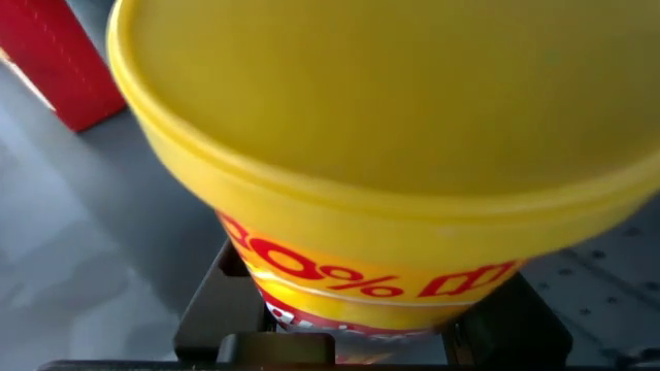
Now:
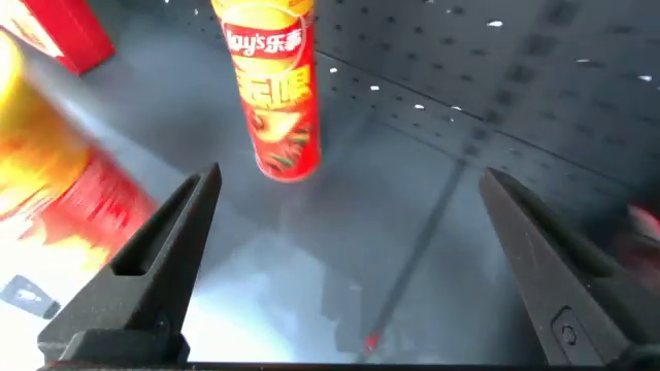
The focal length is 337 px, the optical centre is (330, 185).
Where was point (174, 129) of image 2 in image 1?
[178, 225]
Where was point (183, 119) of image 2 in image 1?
[192, 210]
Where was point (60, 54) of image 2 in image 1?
[53, 109]
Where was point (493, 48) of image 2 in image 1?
out of view
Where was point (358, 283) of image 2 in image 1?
out of view
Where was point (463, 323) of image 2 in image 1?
out of view
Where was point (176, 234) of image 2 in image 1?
on the gripper
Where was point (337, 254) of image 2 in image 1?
out of view
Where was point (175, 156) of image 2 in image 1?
[170, 271]
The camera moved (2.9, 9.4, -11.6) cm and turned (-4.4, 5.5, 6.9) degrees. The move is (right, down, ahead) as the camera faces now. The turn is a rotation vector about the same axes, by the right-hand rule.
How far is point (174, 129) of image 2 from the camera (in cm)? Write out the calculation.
In image 1: (178, 225)
Lens distortion: small
With the camera's turn undone = (178, 225) rotated by (4.4, -5.5, -6.9) degrees = (143, 221)
Disparity in y = 221 - 129 = 92 px
Pixels from centre = 221 - 185 = 36 px
Depth = (focal length * move down - pixels from centre * move ahead) / disparity = (337 * 9.4 - 36 * (-11.6)) / 92 = (3167.8 - (-417.6)) / 92 = 3585.4 / 92 = 39.0 cm
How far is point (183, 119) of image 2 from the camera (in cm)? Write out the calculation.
In image 1: (192, 210)
Lens distortion: small
With the camera's turn undone = (192, 210) rotated by (4.4, -5.5, -6.9) degrees = (156, 204)
Disparity in y = 204 - 119 = 85 px
Pixels from centre = 204 - 185 = 19 px
Depth = (focal length * move down - pixels from centre * move ahead) / disparity = (337 * 9.4 - 19 * (-11.6)) / 85 = (3167.8 - (-220.4)) / 85 = 3388.2 / 85 = 39.9 cm
